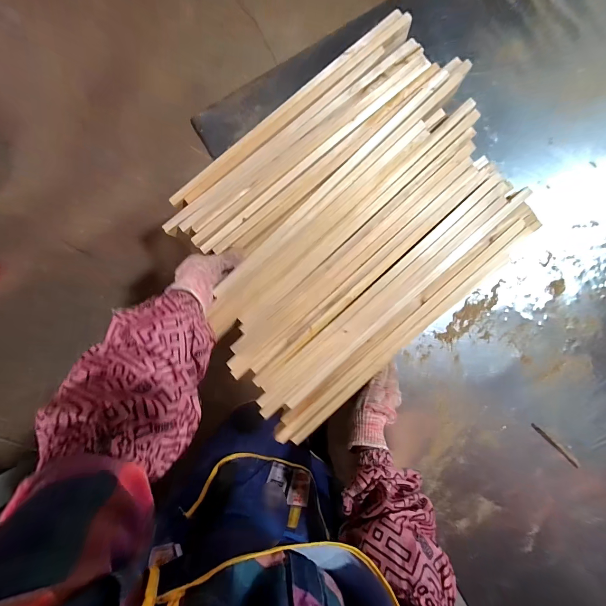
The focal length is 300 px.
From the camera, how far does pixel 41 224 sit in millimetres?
1250

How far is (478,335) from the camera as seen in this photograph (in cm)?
52.9

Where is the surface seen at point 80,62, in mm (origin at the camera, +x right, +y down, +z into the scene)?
(-840, -914, 1193)

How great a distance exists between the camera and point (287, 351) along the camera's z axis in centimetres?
47.9

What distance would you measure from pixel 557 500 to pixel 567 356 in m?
0.259

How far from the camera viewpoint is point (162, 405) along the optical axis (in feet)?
0.966

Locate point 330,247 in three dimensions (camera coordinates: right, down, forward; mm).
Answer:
(45, -86, 472)

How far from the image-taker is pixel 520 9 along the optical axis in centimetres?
53.0

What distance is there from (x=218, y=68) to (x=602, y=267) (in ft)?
4.846

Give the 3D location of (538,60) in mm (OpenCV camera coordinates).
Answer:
(420, -431, 531)

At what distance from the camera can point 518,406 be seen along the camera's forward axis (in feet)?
1.698

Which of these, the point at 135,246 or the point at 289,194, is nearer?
the point at 289,194

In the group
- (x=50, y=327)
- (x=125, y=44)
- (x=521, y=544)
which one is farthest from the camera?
(x=50, y=327)

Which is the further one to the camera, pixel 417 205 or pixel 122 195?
pixel 122 195

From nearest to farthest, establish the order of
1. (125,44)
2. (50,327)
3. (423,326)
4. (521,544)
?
(423,326)
(521,544)
(125,44)
(50,327)

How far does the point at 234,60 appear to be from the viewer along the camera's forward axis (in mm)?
1280

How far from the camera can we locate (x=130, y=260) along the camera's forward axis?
4.632 feet

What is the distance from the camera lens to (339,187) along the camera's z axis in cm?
47.6

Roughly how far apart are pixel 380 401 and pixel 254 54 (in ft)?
4.813

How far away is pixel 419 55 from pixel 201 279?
519mm

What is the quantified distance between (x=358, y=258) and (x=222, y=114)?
1.217ft

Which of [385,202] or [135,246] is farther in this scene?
[135,246]

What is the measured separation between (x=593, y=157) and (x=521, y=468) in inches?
22.36
